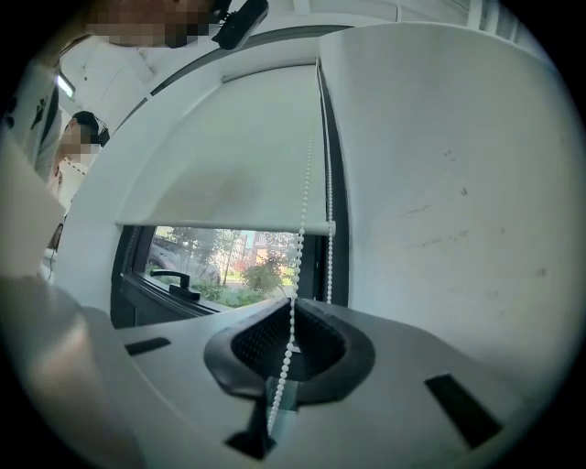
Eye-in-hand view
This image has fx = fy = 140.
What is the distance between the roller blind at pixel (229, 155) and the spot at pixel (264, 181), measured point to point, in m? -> 0.130
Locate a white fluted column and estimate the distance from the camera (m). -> white fluted column not found
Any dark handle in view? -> yes
